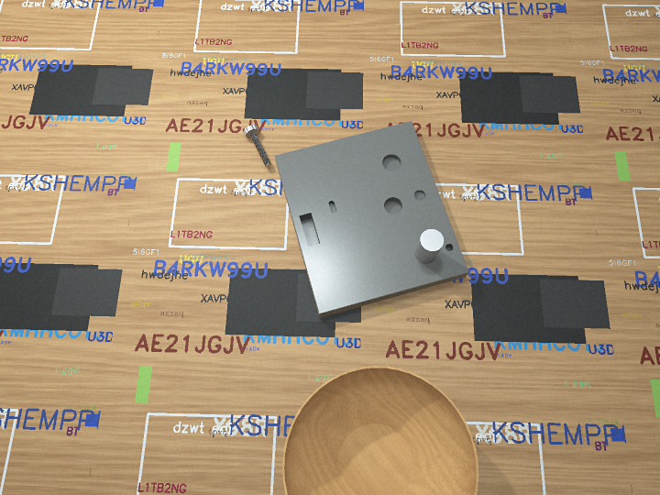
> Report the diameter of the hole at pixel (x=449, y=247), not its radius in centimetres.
0.7
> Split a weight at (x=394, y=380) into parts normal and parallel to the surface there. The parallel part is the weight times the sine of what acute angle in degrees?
59
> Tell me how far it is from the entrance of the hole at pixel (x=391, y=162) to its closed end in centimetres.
0.6
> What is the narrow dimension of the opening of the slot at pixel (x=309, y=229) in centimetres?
1.1
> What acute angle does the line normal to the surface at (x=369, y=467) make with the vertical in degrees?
0
